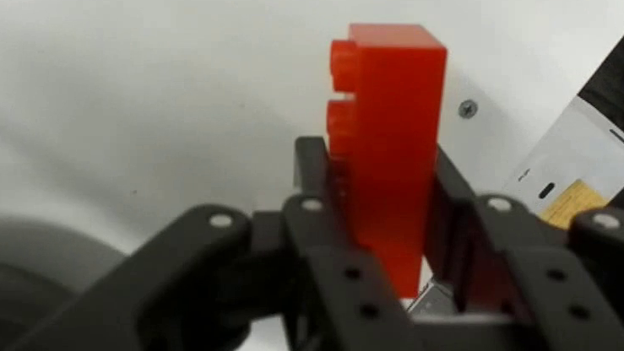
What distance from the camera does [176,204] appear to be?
25.0 cm

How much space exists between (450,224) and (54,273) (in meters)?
0.178

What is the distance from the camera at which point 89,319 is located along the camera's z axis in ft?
0.298

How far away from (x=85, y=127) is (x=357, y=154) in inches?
4.85

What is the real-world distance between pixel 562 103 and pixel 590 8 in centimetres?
4.0

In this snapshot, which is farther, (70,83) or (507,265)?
(70,83)

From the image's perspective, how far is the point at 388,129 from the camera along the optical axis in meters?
0.153

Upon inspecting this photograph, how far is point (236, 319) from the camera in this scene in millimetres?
121

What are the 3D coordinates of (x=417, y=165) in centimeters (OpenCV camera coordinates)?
(2.6, -0.3, 15.6)

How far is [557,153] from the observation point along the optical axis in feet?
2.581

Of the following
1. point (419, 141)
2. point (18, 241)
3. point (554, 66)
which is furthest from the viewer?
point (554, 66)

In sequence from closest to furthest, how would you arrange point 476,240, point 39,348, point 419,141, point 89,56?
point 39,348 < point 476,240 < point 419,141 < point 89,56

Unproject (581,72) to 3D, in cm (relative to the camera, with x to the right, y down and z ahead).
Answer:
(11.0, -4.3, 26.6)

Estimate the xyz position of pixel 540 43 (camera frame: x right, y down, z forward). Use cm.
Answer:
(9.1, -5.3, 25.6)

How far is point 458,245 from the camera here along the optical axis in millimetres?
140

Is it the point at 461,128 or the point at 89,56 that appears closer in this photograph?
the point at 89,56

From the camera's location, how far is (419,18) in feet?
0.789

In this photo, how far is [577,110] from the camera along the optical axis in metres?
0.770

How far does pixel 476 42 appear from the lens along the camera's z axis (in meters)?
0.250

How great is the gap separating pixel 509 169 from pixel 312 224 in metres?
0.179

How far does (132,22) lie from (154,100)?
0.100ft

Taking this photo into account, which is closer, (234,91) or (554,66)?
(234,91)

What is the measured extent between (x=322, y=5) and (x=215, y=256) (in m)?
0.145
